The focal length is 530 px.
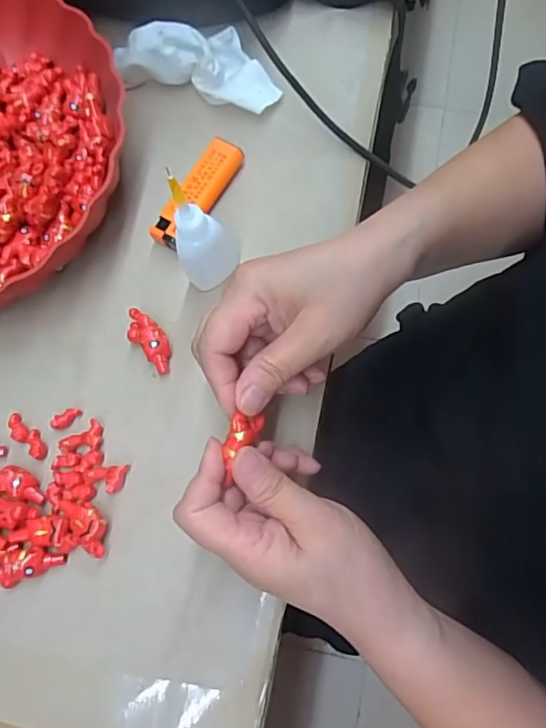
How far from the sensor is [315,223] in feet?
1.21

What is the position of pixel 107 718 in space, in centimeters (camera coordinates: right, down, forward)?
(-8.6, 18.5, 27.1)

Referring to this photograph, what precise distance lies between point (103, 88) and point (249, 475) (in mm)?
287

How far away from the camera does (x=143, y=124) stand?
384 mm

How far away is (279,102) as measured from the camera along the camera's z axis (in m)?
0.38

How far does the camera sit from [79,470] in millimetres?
307

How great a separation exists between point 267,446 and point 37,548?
141 mm

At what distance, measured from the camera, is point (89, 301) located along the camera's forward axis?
342 mm

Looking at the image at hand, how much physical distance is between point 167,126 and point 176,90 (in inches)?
1.18

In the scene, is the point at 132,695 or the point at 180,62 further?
the point at 180,62

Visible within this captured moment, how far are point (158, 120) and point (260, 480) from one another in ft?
0.91

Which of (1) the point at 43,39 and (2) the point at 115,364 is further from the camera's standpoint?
(1) the point at 43,39

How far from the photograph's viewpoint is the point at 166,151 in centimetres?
37.6

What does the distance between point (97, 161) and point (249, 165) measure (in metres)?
0.10

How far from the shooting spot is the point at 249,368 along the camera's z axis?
0.855 ft

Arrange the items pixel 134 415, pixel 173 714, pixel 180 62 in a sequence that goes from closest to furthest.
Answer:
pixel 173 714
pixel 134 415
pixel 180 62

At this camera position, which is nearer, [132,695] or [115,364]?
[132,695]

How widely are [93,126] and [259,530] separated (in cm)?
28.1

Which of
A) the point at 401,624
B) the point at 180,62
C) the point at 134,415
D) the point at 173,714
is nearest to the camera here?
the point at 401,624

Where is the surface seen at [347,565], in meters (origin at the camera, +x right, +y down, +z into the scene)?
(0.034, 0.093, 0.239)

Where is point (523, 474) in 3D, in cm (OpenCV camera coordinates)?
(11.4, 5.0, 23.4)

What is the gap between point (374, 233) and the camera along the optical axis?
0.27m

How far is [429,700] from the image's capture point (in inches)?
9.70
